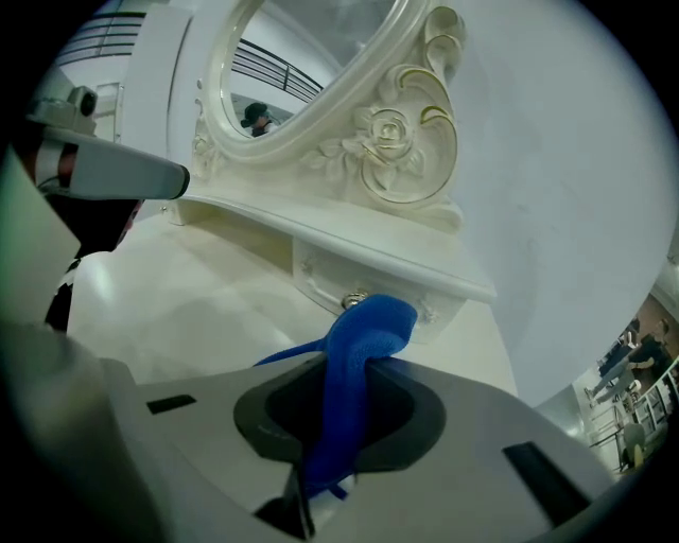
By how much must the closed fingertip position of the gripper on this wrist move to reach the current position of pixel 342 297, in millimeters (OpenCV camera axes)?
(9, -30, 39)

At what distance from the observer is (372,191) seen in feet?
0.657

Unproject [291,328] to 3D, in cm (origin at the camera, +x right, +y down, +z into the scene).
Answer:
(-4.8, 5.5, 14.9)

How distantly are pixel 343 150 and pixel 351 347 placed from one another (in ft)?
0.773

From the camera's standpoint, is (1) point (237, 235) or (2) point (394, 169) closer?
(2) point (394, 169)

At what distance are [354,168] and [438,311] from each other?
200 millimetres

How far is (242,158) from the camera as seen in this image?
25.2cm

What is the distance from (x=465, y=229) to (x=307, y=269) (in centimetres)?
23.2

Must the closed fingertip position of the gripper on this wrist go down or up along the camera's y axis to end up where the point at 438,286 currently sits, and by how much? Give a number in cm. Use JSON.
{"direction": "up", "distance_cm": 4.4}

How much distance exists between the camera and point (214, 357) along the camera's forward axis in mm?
108

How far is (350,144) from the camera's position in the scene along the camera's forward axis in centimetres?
18.1

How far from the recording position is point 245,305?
16.1cm

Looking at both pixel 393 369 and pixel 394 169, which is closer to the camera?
pixel 393 369

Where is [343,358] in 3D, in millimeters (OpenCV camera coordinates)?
(2, 55, 93)

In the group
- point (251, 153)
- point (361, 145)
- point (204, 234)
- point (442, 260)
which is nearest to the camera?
point (442, 260)

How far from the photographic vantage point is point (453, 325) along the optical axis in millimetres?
178

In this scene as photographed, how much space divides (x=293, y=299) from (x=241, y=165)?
1.028 ft

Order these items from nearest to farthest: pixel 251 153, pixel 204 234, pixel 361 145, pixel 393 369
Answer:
pixel 393 369
pixel 361 145
pixel 251 153
pixel 204 234

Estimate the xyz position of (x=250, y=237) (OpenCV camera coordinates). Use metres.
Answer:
(-0.180, -0.071, 0.295)

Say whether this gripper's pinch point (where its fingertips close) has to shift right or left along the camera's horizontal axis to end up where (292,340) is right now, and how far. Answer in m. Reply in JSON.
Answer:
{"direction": "left", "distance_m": 0.037}

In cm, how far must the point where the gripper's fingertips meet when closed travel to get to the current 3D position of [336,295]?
5.2

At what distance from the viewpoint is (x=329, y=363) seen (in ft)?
0.305

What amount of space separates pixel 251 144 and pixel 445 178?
12.68 inches

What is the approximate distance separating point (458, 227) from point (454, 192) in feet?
0.189

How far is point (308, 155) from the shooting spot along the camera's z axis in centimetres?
21.5

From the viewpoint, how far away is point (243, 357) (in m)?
0.116

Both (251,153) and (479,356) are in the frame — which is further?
(251,153)
